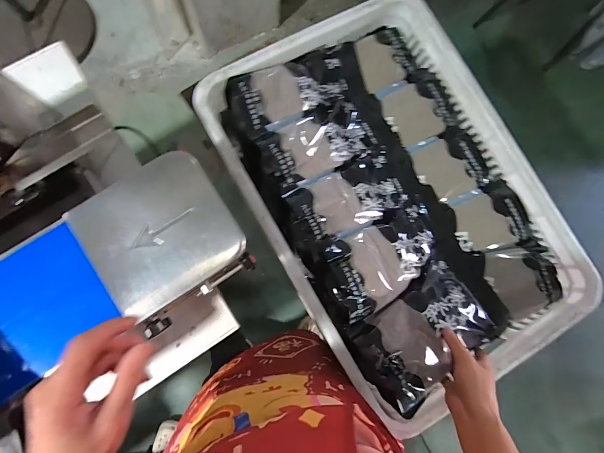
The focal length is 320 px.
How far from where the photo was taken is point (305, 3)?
1.284 m

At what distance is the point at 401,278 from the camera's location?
0.474 metres

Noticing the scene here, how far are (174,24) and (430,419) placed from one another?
4.920ft

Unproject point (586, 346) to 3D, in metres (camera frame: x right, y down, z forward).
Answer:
(1.084, 0.458, 1.211)

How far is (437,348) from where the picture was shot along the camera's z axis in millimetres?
457

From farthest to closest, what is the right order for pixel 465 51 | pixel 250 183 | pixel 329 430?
pixel 465 51 > pixel 250 183 > pixel 329 430

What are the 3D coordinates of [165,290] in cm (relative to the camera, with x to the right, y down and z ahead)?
(-15.5, 7.3, 36.2)

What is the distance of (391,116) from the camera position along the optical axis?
0.554 m

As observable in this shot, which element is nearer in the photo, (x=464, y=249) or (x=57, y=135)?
(x=57, y=135)

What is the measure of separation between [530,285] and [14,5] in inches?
65.90

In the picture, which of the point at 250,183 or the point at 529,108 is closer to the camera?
the point at 250,183

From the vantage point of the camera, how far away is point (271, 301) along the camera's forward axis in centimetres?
115.1

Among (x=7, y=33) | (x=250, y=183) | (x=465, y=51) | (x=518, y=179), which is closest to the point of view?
(x=250, y=183)

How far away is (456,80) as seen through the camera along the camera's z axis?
21.28 inches

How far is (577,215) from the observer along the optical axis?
4.716 feet

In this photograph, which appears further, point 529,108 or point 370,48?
point 529,108

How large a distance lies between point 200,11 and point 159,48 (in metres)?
0.281

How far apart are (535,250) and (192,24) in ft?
4.276

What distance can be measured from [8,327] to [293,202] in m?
0.364

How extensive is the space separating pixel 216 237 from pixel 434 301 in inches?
13.28

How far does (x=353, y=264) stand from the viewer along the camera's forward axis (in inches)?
18.21

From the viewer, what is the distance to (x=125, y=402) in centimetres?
23.3

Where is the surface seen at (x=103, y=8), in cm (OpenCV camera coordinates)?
(-74.9, -82.4, 119.8)
